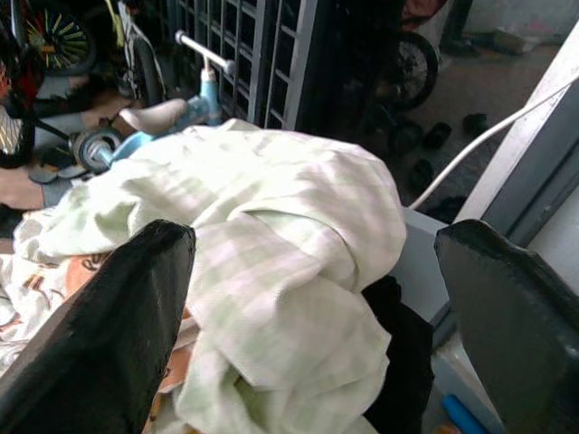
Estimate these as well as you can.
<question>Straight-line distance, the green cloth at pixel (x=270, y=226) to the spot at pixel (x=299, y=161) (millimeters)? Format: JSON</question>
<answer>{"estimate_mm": 76}</answer>
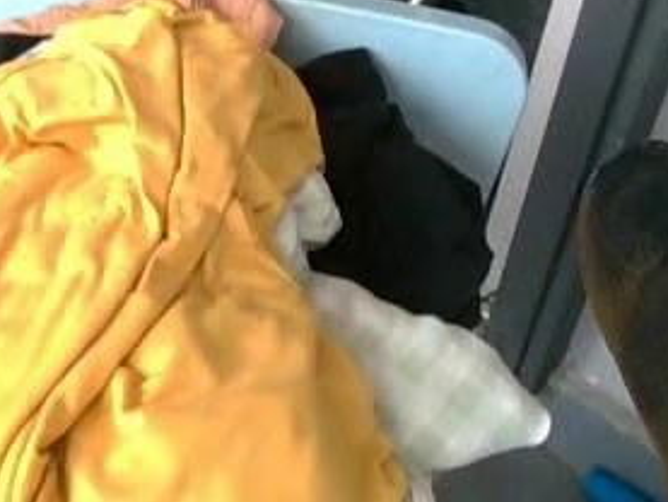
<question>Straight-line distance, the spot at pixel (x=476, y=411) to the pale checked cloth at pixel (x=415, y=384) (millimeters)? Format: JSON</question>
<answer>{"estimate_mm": 26}</answer>
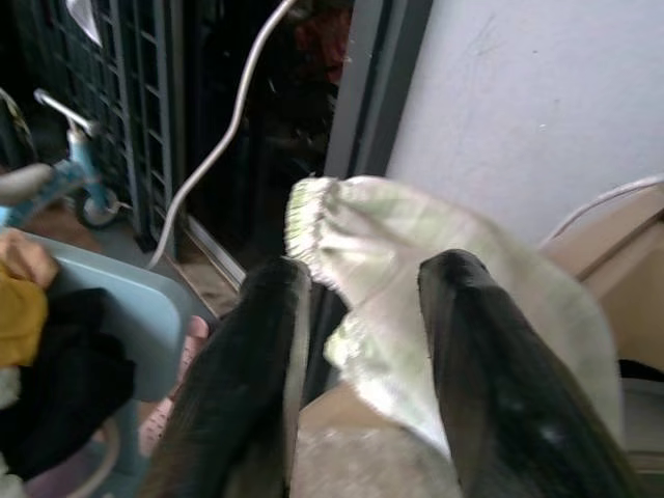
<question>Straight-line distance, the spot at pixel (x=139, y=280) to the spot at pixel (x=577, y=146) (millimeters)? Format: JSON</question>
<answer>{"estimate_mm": 491}</answer>
